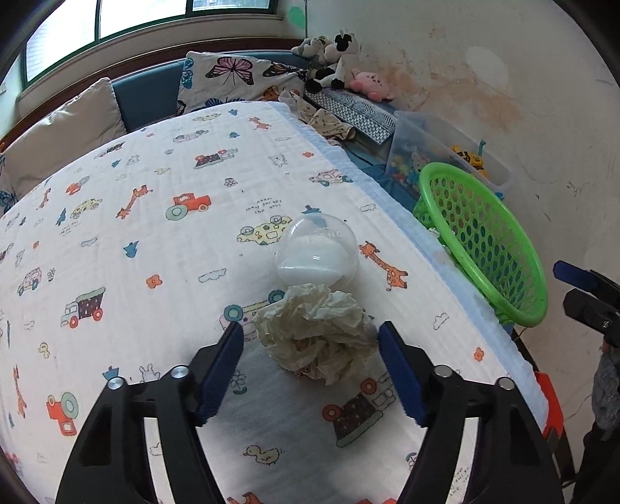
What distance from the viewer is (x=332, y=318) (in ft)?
0.329

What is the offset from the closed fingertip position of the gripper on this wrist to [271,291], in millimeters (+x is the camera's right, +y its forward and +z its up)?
(-26, 35, 16)

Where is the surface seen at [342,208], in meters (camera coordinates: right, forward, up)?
(0.032, 0.226, 0.053)

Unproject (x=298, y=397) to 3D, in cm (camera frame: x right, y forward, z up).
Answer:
(-0.6, 12.8, -8.0)

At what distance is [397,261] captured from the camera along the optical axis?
0.653 ft

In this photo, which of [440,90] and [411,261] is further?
[440,90]

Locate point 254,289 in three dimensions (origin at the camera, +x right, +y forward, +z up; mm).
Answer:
(-39, 165, -18)

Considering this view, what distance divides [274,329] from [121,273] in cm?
14.6

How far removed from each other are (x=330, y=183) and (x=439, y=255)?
135mm

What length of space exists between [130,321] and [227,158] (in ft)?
0.681

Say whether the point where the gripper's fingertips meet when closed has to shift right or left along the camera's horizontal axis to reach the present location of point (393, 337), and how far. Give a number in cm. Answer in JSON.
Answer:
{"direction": "right", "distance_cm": 3.6}

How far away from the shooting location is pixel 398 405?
13.0 centimetres

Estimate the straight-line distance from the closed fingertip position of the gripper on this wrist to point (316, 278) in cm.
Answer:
4.1

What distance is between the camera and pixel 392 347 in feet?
0.307

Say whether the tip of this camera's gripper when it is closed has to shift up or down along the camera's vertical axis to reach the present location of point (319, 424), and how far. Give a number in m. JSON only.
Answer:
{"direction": "down", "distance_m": 0.061}

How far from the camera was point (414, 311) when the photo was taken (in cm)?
17.3

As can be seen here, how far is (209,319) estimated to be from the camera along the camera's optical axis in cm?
14.6

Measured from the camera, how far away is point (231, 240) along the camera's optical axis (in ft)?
0.608

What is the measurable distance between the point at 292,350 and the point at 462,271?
0.607 feet

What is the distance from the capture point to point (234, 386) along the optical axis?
0.125m

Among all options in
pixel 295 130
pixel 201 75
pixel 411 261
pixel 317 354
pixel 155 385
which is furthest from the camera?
pixel 201 75

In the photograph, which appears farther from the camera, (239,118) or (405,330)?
(239,118)

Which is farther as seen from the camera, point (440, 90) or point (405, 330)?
point (440, 90)

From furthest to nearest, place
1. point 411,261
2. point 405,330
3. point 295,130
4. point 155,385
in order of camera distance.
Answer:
point 295,130, point 411,261, point 405,330, point 155,385

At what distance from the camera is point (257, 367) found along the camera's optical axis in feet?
0.441

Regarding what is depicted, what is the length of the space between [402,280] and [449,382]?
130 millimetres

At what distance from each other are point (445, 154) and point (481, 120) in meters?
0.340
